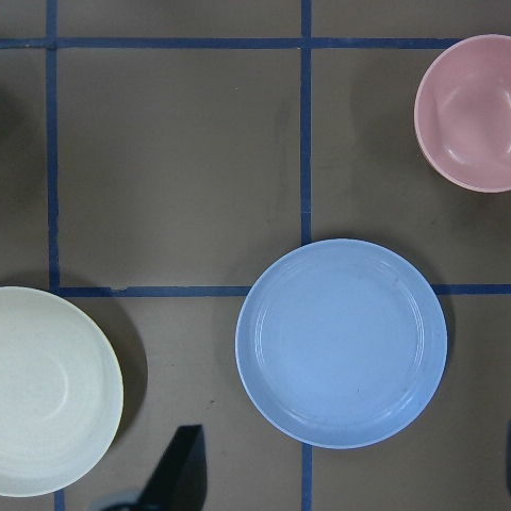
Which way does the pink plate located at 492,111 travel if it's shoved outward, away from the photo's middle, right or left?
right
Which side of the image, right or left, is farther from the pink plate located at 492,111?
left
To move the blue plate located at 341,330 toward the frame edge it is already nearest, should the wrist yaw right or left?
left
